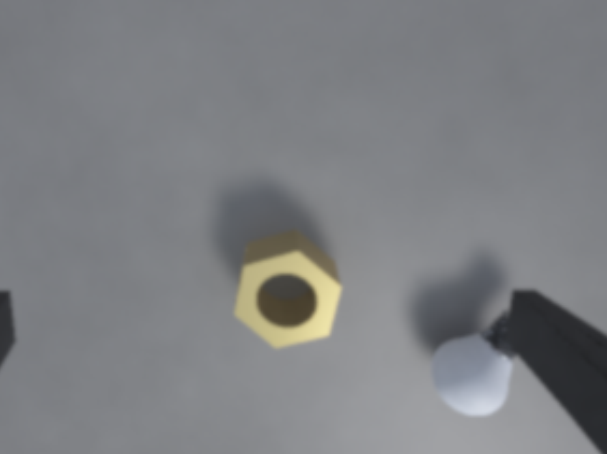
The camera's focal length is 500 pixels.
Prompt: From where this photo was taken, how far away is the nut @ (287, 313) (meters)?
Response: around 0.224 m

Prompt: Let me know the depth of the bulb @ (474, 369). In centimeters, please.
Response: around 22.2 cm

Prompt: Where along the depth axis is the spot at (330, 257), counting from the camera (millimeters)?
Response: around 225 mm

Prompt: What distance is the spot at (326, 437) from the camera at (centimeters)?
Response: around 26.5 cm

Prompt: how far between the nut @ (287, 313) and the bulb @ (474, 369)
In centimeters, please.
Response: around 7.4 cm

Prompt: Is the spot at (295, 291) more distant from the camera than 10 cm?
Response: yes

